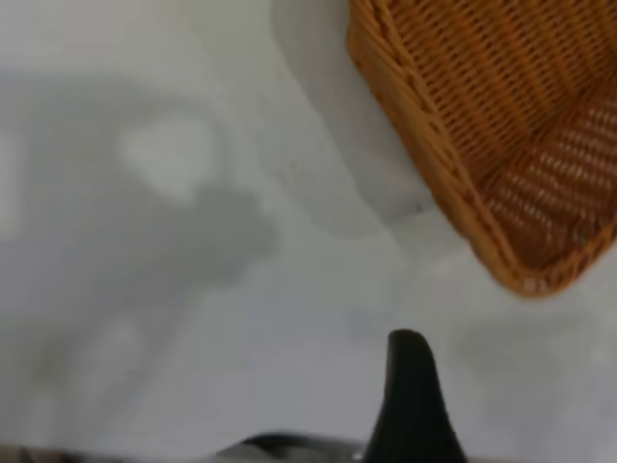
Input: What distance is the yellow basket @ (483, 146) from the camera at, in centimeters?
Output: Roughly 38.8 centimeters from the viewpoint.
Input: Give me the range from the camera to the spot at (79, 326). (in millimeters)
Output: Its depth is about 320 millimeters.
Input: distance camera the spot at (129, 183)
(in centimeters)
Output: 32.2 centimeters, roughly.
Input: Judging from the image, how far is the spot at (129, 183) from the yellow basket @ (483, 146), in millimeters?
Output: Somewhere around 223 millimeters.
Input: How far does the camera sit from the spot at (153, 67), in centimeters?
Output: Depth: 32.1 centimeters.
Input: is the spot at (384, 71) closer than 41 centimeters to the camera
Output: yep
